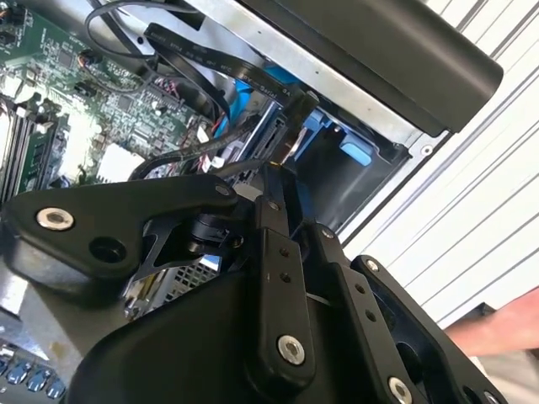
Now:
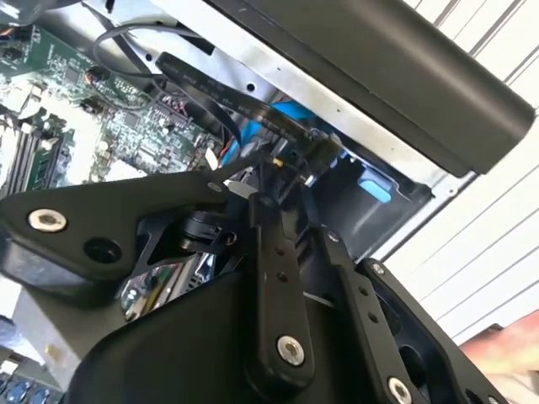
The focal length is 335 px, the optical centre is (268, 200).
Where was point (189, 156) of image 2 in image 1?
[181, 137]
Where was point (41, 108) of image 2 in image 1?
[35, 93]
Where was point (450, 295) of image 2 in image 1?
[441, 275]
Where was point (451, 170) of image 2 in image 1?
[426, 129]
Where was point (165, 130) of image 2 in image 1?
[158, 113]
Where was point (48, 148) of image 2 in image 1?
[43, 132]
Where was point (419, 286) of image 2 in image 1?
[410, 266]
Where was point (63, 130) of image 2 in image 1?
[58, 114]
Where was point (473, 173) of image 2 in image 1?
[447, 132]
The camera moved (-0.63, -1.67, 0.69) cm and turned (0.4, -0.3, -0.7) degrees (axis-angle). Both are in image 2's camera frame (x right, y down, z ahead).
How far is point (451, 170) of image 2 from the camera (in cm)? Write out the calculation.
Match in image 1: (426, 129)
Lens distortion: small
With the camera's turn undone = (426, 129) rotated by (-0.4, 0.3, 0.7) degrees = (429, 133)
Shift in y = 133 - 170 = -37 px
Pixels from centre = 133 - 200 = -67 px
Depth = (focal length * move down - pixels from centre * move ahead) / shift = (335 * (-1.67) - (-67) * 0.69) / (-37) = (-559.45 - (-46.23)) / (-37) = -513.22 / (-37) = 13.9 cm
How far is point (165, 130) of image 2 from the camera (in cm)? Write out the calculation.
Match in image 1: (158, 113)
Lens distortion: small
With the camera's turn undone = (158, 113) rotated by (-0.4, 0.3, 0.7) degrees = (161, 114)
Shift in y = 114 - 130 = -16 px
Pixels from centre = 114 - 200 = -86 px
Depth = (focal length * move down - pixels from centre * move ahead) / shift = (335 * (-1.67) - (-86) * 0.69) / (-16) = (-559.45 - (-59.34)) / (-16) = -500.11 / (-16) = 31.3 cm
